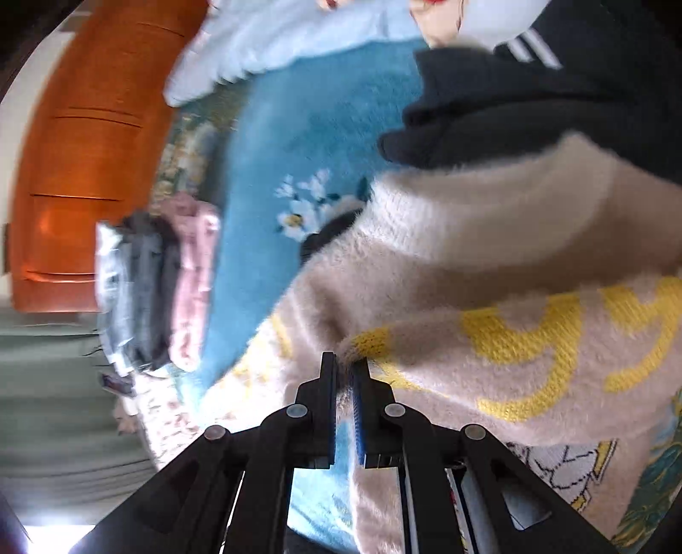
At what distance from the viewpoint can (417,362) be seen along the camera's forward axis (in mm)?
123

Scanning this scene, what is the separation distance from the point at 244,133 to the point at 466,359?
45.8 cm

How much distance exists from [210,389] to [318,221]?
34.4 cm

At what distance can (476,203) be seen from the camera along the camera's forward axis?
0.113 meters

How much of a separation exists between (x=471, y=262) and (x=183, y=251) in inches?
16.04

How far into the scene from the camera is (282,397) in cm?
26.6

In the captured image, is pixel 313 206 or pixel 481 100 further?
pixel 313 206

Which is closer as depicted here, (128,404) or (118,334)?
(118,334)

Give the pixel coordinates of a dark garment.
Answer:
(532, 102)

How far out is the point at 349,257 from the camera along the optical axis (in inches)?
6.53

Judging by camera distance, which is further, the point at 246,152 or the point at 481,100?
the point at 246,152

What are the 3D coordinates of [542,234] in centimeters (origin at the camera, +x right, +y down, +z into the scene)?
(10.0, -2.9, 9.9)

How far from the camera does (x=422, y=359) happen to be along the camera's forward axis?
12.1cm

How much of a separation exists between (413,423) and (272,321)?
217mm

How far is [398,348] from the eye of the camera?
4.79 inches

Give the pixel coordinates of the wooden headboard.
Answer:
(85, 149)

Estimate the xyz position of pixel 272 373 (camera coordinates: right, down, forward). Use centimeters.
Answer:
(-7.7, 9.0, 28.1)

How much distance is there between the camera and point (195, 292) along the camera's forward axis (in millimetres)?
400

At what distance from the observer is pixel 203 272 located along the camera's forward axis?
1.309 ft
